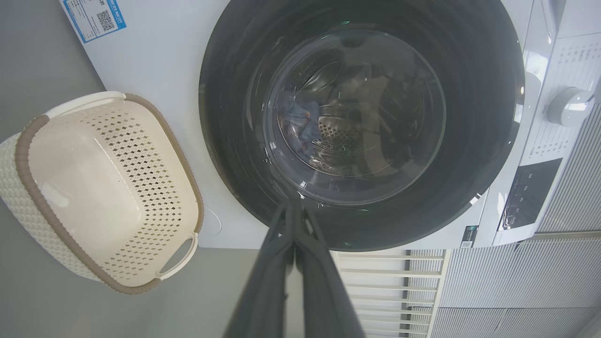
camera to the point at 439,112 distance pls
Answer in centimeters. Its depth is about 34.3 cm.
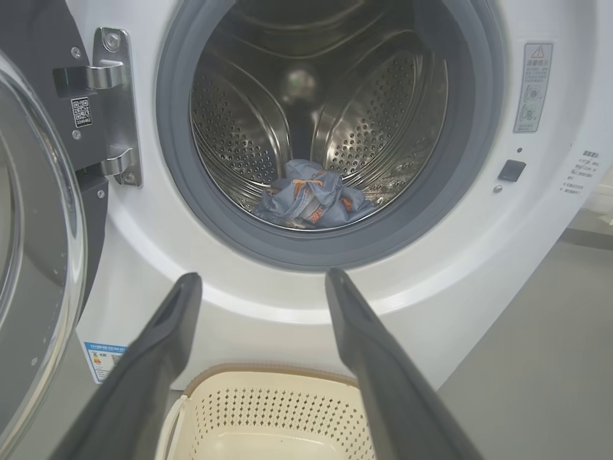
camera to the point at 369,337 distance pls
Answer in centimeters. Its depth is about 7.9 cm.
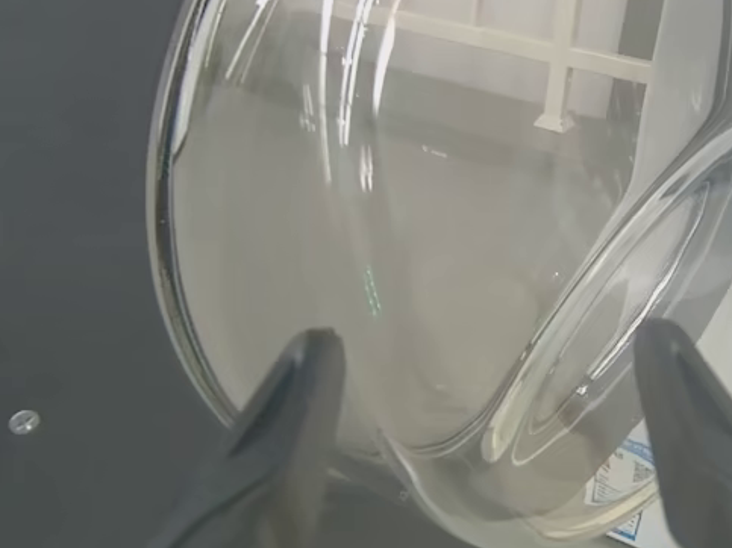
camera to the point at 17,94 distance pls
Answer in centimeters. Its depth is about 17.0 cm.
